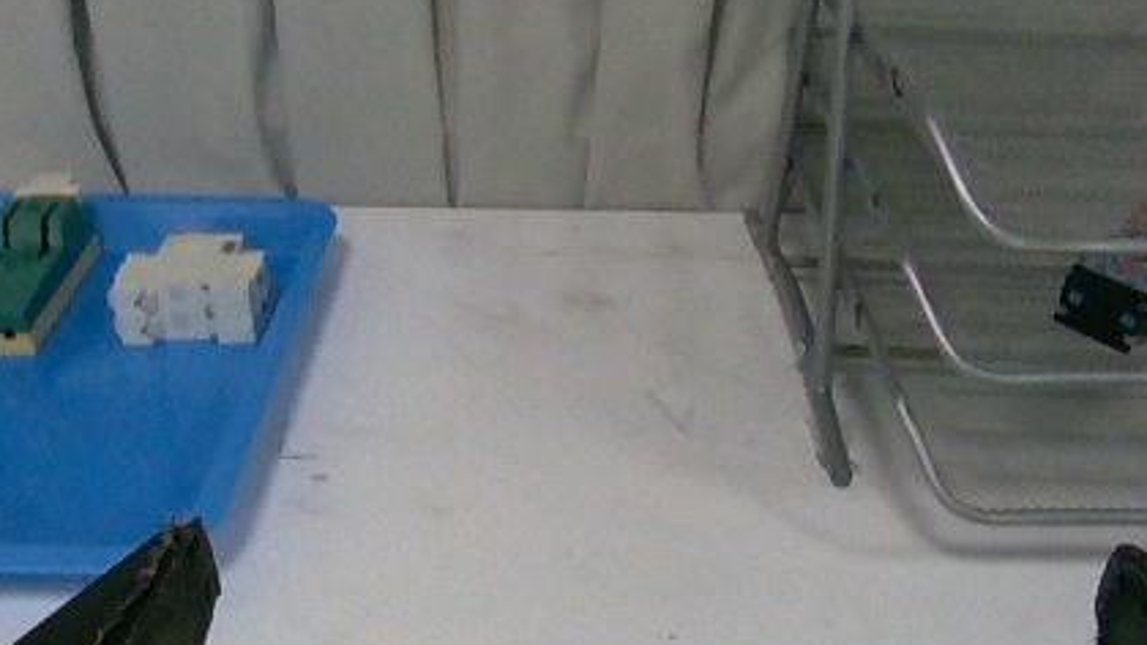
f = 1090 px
Someone directly behind the camera, looking where it looks, wants to face the white terminal block at 197,288. Should they turn left or right? -> Left.
Suppose I mirror this picture across its vertical axis. Would the white terminal block at 197,288 then appear on the left or right? -> Right.
